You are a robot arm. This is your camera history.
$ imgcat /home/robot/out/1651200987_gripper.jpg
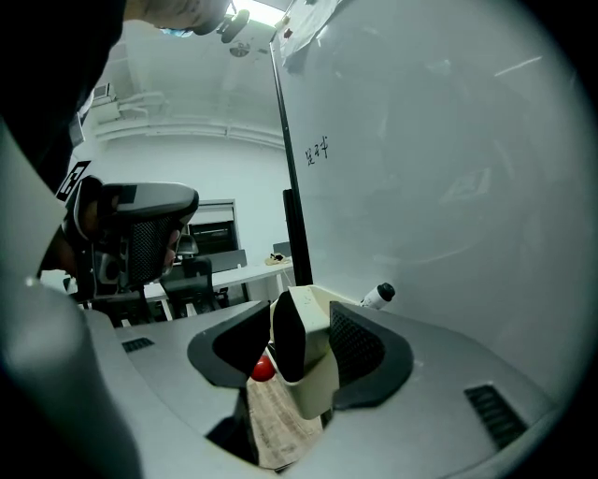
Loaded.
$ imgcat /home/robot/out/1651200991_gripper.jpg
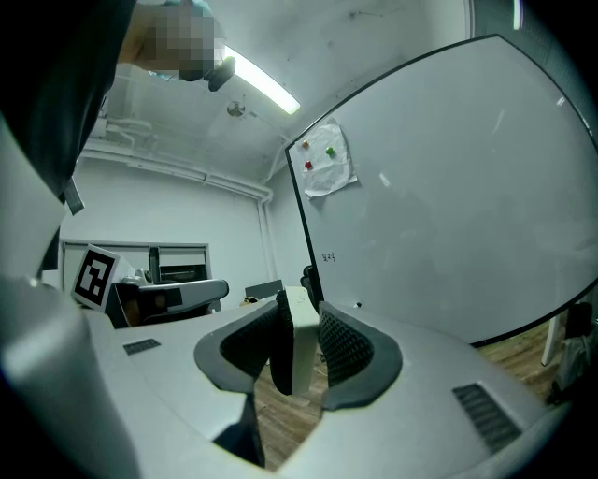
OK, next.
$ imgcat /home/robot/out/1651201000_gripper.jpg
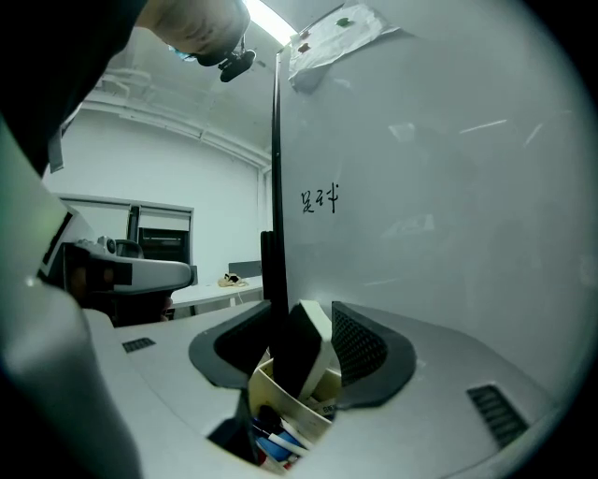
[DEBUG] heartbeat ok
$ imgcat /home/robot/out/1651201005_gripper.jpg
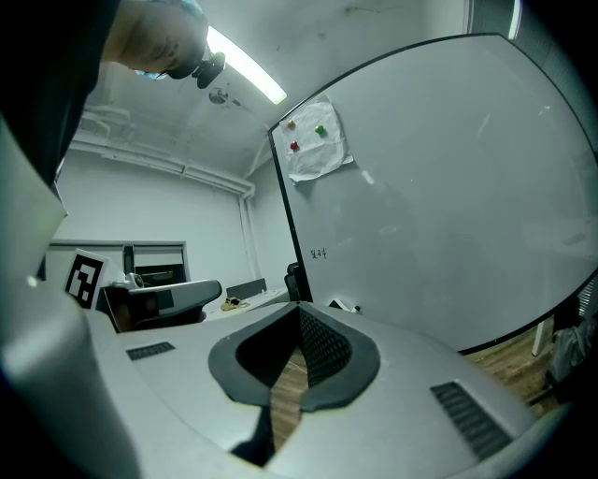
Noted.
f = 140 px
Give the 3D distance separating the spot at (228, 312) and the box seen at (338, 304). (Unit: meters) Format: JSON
{"value_m": 1.619}
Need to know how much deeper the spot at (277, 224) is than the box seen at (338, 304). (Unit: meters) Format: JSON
{"value_m": 2.203}
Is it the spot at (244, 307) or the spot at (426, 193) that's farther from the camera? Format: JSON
{"value": "spot at (244, 307)"}
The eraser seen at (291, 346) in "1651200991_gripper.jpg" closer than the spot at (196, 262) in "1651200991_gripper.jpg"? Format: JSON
{"value": true}
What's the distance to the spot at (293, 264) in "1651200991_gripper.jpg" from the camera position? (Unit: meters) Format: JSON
{"value_m": 2.594}
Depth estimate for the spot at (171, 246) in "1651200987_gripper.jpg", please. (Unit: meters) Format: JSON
{"value_m": 0.121}
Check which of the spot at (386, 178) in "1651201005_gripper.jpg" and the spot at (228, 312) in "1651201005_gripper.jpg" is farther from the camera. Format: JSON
{"value": "spot at (228, 312) in \"1651201005_gripper.jpg\""}
